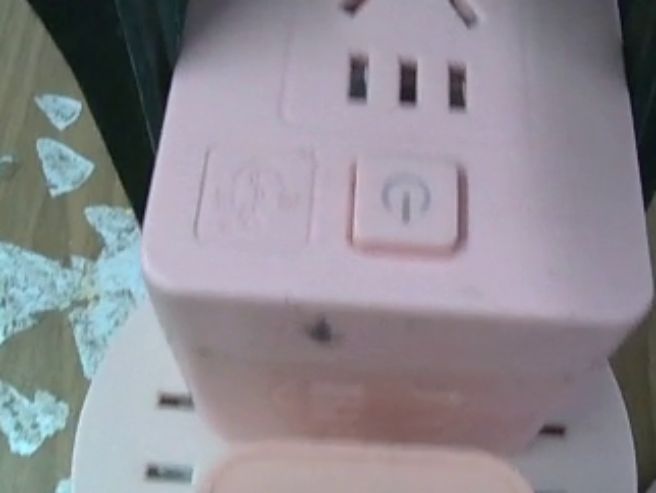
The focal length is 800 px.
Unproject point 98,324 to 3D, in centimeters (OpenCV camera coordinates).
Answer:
(-5.2, 1.8, 18.6)

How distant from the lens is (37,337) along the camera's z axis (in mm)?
185

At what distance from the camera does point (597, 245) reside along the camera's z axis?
9.1 centimetres

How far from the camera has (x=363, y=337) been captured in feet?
0.308

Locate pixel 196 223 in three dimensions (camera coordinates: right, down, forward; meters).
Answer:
(-0.015, -0.003, 0.092)

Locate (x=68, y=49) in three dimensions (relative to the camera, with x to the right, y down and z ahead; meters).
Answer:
(-0.031, -0.023, 0.100)

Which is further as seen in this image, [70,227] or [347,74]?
[70,227]

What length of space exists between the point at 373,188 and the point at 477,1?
33 millimetres

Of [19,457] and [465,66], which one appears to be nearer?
[465,66]

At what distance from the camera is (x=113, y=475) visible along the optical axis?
140 mm

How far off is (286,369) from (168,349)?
0.053 meters

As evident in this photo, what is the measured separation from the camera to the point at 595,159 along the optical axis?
9.7 cm

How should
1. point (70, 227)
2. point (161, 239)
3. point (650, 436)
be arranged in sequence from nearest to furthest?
point (161, 239) < point (650, 436) < point (70, 227)

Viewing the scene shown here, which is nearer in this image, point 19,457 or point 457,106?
point 457,106

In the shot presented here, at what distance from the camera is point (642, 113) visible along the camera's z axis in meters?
0.105

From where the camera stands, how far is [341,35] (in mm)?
104

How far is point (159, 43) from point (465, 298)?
5.0 centimetres

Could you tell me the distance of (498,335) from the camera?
0.091m

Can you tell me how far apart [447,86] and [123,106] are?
4.1 cm

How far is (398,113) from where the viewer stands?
0.099m

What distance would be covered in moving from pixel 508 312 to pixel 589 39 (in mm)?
41

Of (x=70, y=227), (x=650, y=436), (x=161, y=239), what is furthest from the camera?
(x=70, y=227)
